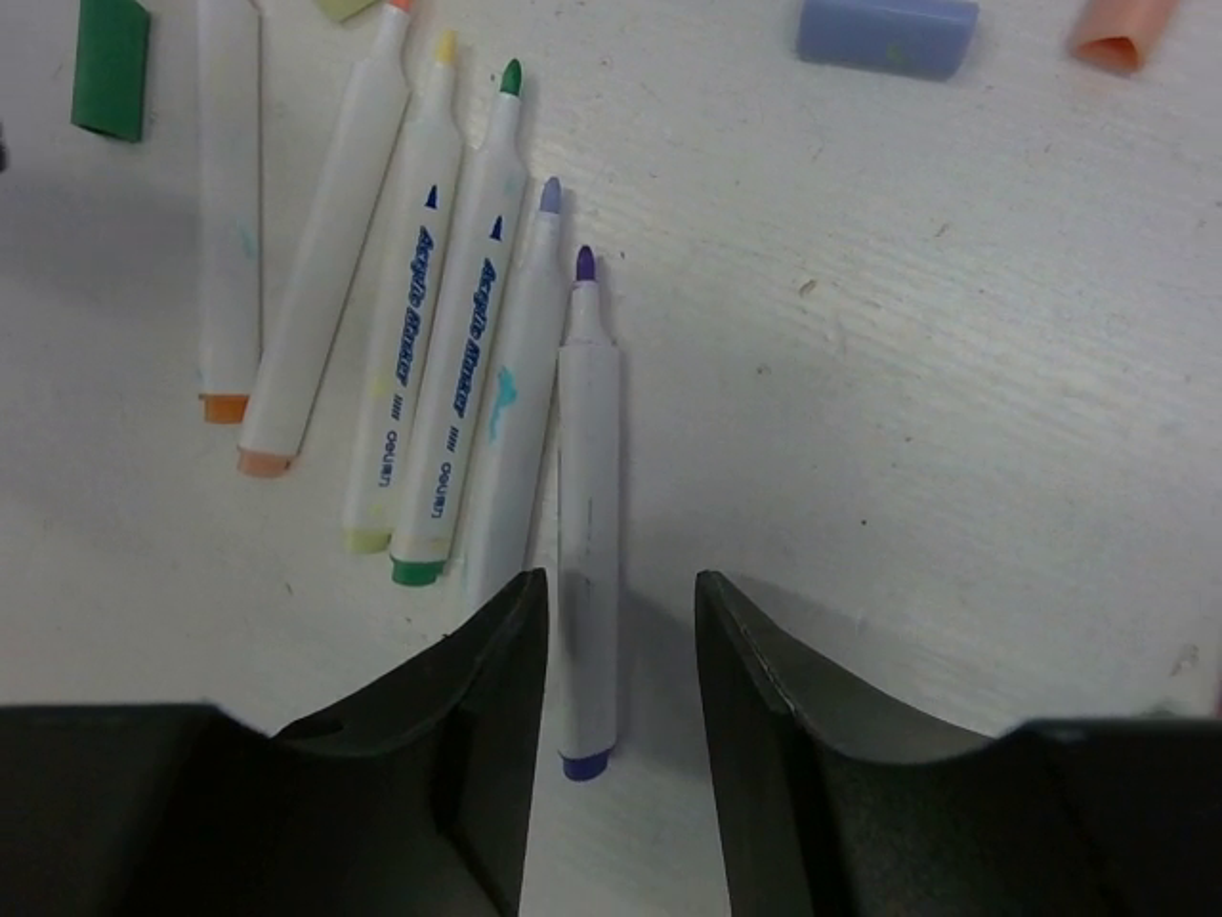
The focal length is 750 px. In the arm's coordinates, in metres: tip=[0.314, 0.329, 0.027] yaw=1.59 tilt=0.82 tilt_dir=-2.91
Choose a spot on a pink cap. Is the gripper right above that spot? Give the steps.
Pink cap: at (1117, 33)
Going straight down, the gripper lands at: (633, 548)
Gap right in the picture ≈ 0.086 m
Gap up in the picture ≈ 0.093 m
Picture right, in the arm's axes = (cos(yaw), sin(yaw)) = (cos(1.59), sin(1.59)) = (-0.019, 1.000)
Picture up, in the arm's axes = (-sin(yaw), cos(yaw)) = (-1.000, -0.019)
Move = gap right · picture right + gap up · picture up = 0.086 · (-0.019, 1.000) + 0.093 · (-1.000, -0.019) = (-0.095, 0.084) m
Target = tip + move = (0.314, 0.329) + (-0.095, 0.084) = (0.219, 0.413) m
Length of the move = √((-0.095)² + 0.084²) = 0.127 m
Lined up (within 0.02 m)? 0.127 ≥ 0.02, so no
